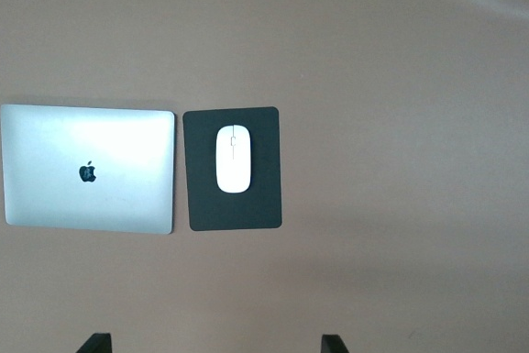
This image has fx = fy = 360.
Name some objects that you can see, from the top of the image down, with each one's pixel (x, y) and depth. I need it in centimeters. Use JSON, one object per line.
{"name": "white computer mouse", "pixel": [233, 142], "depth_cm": 59.8}
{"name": "silver laptop", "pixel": [76, 168], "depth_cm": 61.7}
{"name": "black mouse pad", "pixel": [210, 208], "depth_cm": 63.0}

